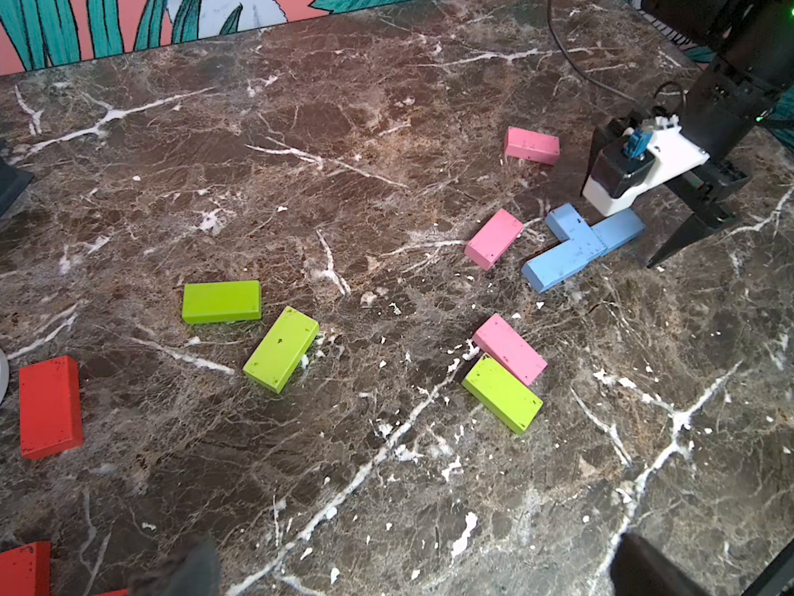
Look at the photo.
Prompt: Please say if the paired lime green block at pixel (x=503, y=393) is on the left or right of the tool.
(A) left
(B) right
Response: B

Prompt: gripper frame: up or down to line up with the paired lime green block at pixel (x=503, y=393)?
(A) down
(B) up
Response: A

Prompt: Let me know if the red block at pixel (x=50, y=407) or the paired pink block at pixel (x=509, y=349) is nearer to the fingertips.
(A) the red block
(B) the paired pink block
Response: B

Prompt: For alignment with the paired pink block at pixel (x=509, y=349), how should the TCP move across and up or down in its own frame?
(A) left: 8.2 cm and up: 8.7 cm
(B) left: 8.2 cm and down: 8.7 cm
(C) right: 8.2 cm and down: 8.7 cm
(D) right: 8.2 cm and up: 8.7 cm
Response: C

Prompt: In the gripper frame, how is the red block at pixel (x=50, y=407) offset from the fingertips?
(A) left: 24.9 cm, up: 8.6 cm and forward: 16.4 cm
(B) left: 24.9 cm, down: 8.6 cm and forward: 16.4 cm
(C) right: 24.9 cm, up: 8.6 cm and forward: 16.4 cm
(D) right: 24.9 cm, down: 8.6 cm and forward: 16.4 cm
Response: B

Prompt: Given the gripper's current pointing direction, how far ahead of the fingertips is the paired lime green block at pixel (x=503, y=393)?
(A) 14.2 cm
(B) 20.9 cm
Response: B

